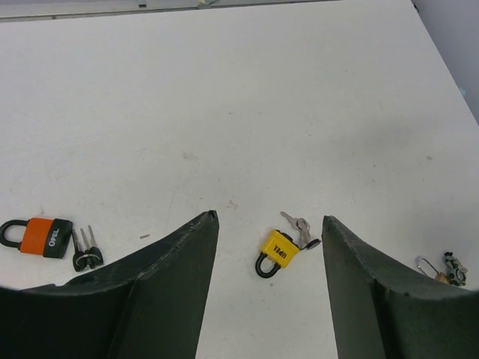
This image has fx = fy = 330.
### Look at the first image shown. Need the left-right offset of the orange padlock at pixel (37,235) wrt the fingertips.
Maybe 27.7 cm left.

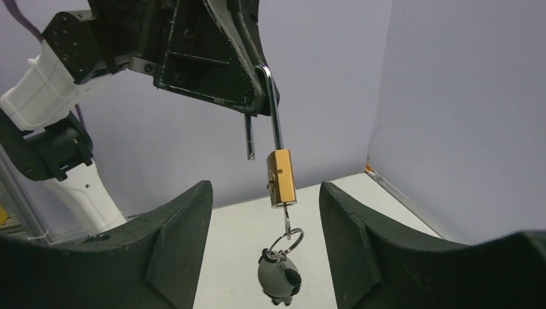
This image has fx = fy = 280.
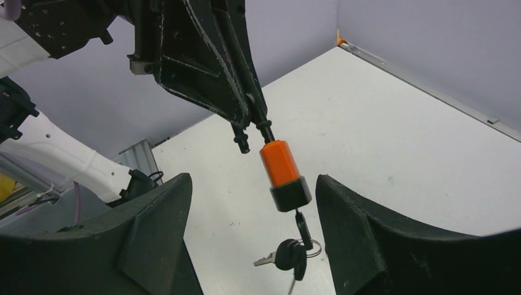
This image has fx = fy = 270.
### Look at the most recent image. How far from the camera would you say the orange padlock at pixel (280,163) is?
It's 15.9 cm away.

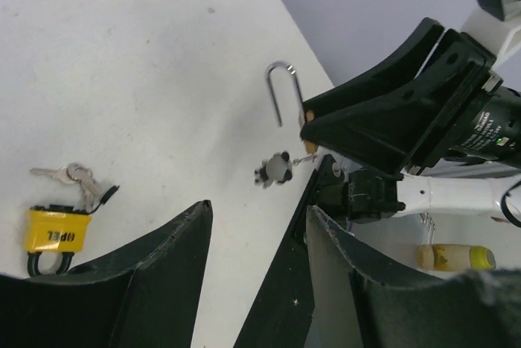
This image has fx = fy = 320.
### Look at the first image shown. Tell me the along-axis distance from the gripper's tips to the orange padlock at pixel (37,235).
10.4 cm in the pointing direction.

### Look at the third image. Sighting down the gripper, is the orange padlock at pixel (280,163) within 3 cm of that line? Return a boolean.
True

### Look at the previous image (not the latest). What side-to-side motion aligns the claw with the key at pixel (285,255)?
For the key at pixel (285,255): 2.3 cm right.

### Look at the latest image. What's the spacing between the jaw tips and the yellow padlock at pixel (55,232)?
Distance is 22.3 cm.

